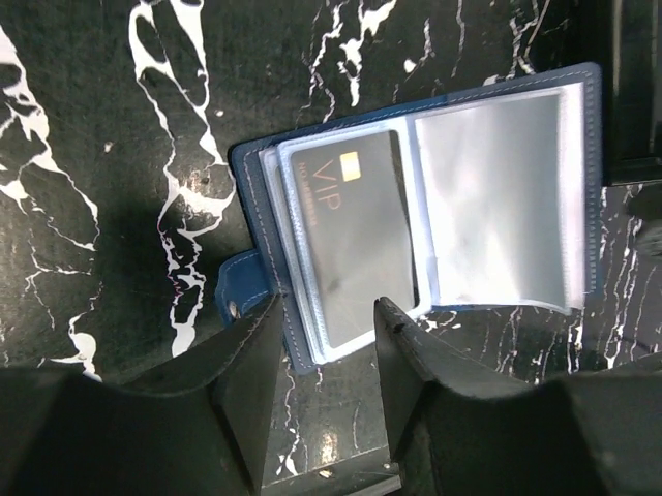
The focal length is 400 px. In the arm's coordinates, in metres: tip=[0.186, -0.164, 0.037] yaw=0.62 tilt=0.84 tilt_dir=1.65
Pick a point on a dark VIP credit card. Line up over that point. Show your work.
Dark VIP credit card: pixel (350, 183)
Spot straight below the gripper: (303, 291)
Gap right in the image ≈ 0.020 m
Gap up in the image ≈ 0.045 m
Image right, in the arm's axes = (cos(yaw), sin(yaw)) = (cos(0.62), sin(0.62)) = (0.814, 0.581)
Image up, in the arm's axes = (-sin(yaw), cos(yaw)) = (-0.581, 0.814)
Move = gap right * image right + gap up * image up = 0.020 * (0.814, 0.581) + 0.045 * (-0.581, 0.814) = (-0.010, 0.048) m
Target = tip + move = (0.186, -0.164) + (-0.010, 0.048) = (0.176, -0.116) m
Distance to move = sqrt((-0.010)^2 + 0.048^2) = 0.049 m
Lined up before moving (within 0.02 m)? 0.049 >= 0.02, so no
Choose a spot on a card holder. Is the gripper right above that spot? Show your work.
Card holder: pixel (270, 185)
Spot straight below the gripper: (303, 291)
Gap right in the image ≈ -0.014 m
Gap up in the image ≈ 0.043 m
Image right, in the arm's axes = (cos(yaw), sin(yaw)) = (cos(0.62), sin(0.62)) = (0.814, 0.581)
Image up, in the arm's axes = (-sin(yaw), cos(yaw)) = (-0.581, 0.814)
Move = gap right * image right + gap up * image up = -0.014 * (0.814, 0.581) + 0.043 * (-0.581, 0.814) = (-0.036, 0.027) m
Target = tip + move = (0.186, -0.164) + (-0.036, 0.027) = (0.150, -0.137) m
Distance to move = sqrt((-0.036)^2 + 0.027^2) = 0.045 m
Lined up (within 0.02 m)? 0.045 >= 0.02, so no
